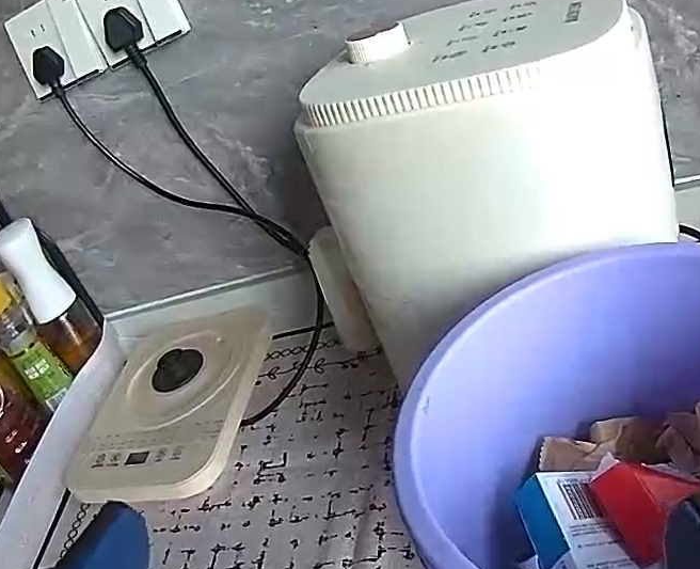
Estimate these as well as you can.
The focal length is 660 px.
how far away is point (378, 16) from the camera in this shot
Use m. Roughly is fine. 0.50 meters
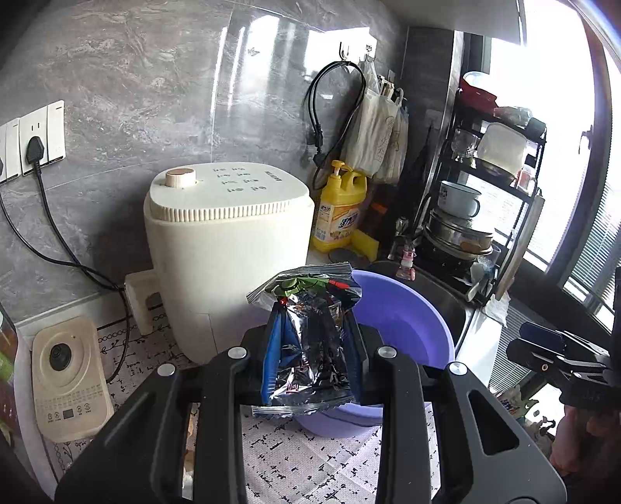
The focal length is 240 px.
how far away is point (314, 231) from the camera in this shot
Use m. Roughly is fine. 0.63 meters
